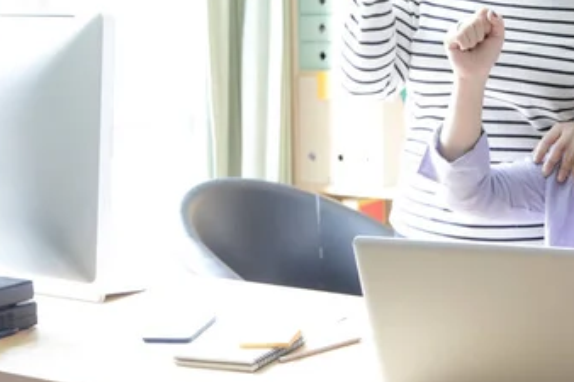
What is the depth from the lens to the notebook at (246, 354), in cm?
167.9
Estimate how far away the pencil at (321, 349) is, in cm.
172.2
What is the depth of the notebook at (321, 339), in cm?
178.2
